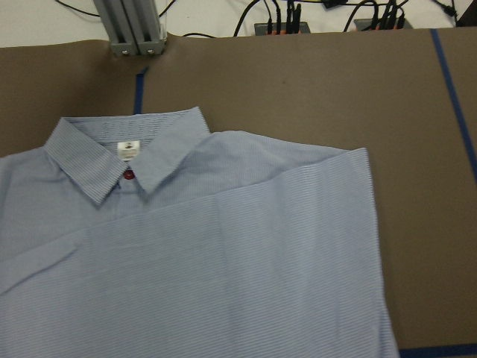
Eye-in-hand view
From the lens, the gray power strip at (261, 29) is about 59.0 centimeters away.
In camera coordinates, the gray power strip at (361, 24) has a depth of 59.9 centimeters.
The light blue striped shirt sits 37.0 centimeters from the camera.
